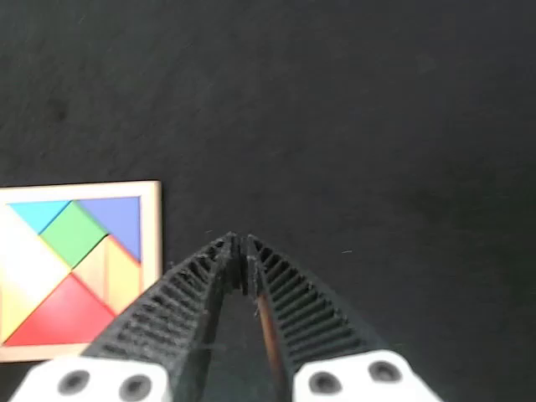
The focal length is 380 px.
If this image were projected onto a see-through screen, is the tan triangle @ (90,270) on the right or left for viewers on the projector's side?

left

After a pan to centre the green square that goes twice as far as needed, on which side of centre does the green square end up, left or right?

right

